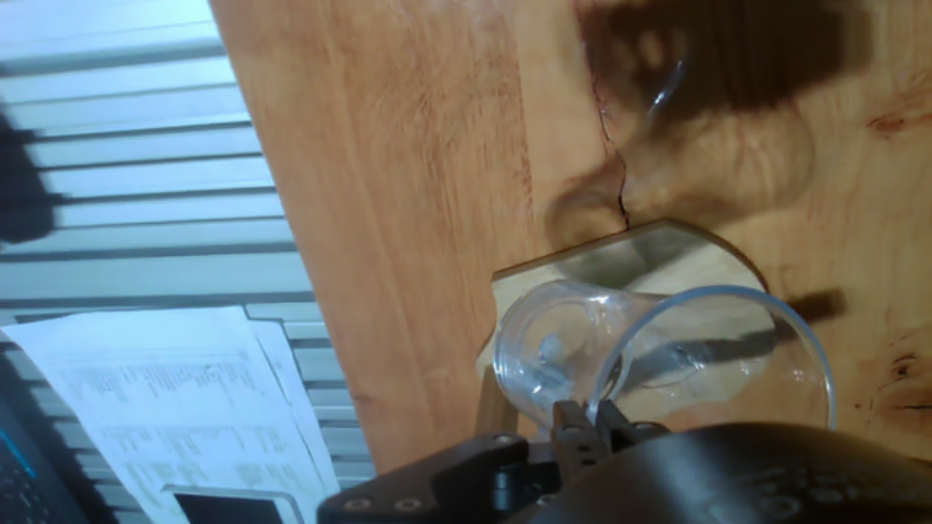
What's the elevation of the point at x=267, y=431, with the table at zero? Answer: 0 millimetres
